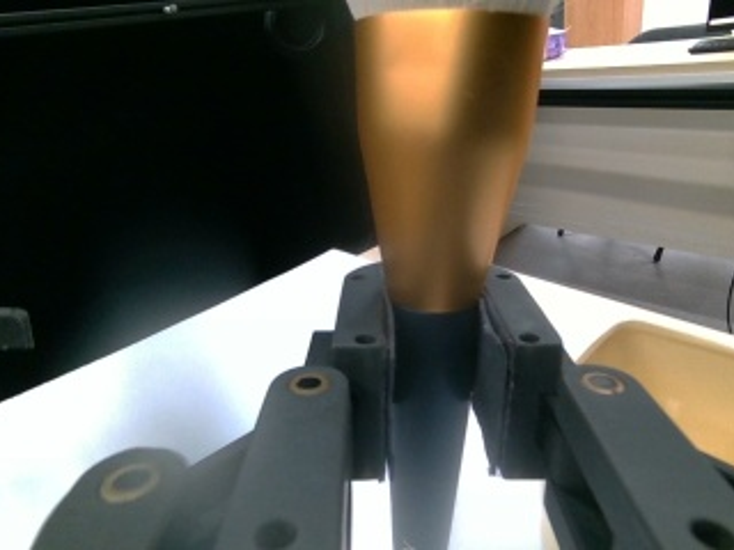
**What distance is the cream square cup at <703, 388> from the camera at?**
About 21.2 cm.

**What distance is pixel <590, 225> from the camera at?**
About 153.3 cm.

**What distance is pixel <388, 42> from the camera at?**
About 6.1 cm.

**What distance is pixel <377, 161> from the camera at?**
About 7.1 cm.

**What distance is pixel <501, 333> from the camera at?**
About 7.8 cm.

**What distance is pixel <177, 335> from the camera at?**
About 50.1 cm.

